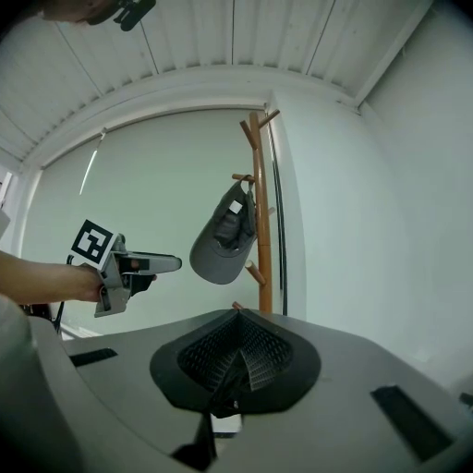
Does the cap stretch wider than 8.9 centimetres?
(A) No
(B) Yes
(B)
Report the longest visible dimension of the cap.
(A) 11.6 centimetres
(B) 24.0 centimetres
(B)
